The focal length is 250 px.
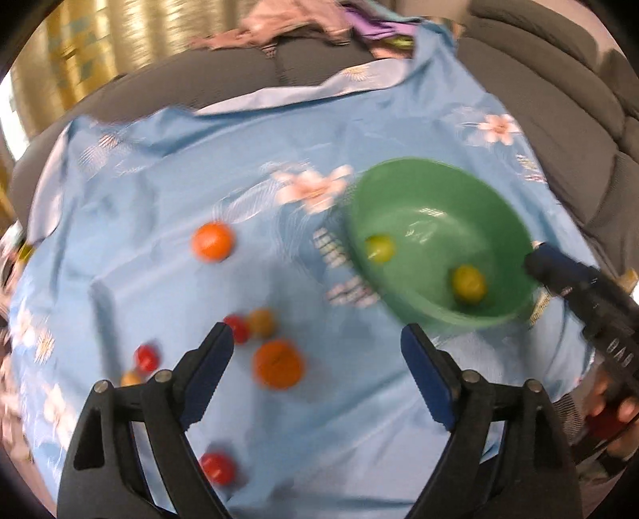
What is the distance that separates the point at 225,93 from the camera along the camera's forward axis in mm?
400

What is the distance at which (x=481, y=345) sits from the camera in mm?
204

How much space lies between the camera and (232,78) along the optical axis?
1.290 ft

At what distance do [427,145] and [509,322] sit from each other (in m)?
0.37

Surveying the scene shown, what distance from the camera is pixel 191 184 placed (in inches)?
12.98

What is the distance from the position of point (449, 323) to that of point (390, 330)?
2.05 inches

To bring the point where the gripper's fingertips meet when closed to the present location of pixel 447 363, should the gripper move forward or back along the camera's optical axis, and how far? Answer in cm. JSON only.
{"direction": "back", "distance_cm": 5.4}

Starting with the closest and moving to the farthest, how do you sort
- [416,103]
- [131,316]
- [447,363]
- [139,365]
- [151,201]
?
[447,363] → [139,365] → [131,316] → [151,201] → [416,103]

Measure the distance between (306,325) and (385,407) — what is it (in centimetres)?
10.4

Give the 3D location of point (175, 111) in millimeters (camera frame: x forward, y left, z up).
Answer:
(345, 279, 287)

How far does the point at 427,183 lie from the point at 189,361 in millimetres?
300

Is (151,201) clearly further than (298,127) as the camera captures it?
No

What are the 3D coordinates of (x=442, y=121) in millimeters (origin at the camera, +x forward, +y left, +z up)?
(496, -312, 357)

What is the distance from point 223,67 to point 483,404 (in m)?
0.62

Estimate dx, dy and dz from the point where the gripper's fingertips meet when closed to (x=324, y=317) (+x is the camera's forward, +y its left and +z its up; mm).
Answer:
(92, -4, -17)

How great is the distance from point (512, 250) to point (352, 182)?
0.22 metres

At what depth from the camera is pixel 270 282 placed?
0.819ft

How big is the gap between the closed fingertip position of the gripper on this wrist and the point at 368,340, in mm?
82

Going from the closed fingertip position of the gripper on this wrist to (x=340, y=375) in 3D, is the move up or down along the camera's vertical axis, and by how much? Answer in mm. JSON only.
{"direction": "down", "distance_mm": 64}

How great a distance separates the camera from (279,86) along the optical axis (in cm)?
45.5

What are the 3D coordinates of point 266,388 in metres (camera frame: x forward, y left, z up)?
(0.190, 0.047, -0.111)

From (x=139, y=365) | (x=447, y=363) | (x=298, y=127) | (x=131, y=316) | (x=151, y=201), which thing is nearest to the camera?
(x=447, y=363)

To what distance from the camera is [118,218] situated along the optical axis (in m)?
0.26

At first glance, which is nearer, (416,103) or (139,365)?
(139,365)

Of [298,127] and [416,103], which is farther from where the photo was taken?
[416,103]

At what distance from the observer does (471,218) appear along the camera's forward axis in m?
0.27

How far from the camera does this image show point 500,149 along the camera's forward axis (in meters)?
0.43
